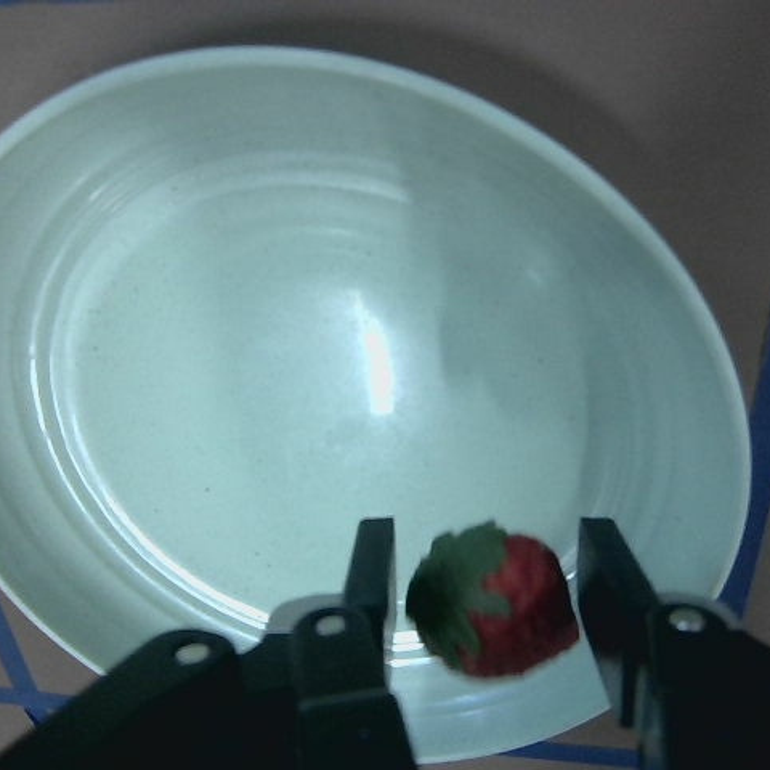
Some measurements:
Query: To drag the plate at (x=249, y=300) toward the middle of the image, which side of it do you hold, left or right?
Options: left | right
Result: right
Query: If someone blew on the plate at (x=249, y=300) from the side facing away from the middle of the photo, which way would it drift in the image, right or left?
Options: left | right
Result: right
